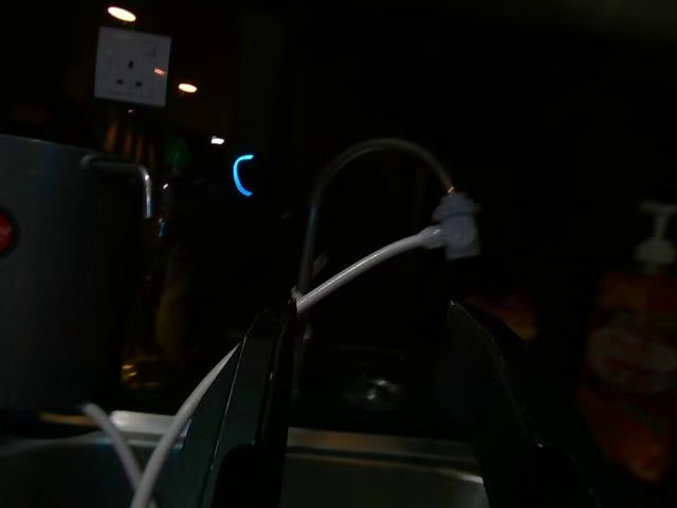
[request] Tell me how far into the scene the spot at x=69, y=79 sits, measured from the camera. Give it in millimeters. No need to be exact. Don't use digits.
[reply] five hundred five millimetres
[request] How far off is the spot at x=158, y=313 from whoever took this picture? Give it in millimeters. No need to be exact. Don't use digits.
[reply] four hundred forty-eight millimetres
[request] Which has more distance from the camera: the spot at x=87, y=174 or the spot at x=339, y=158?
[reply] the spot at x=339, y=158
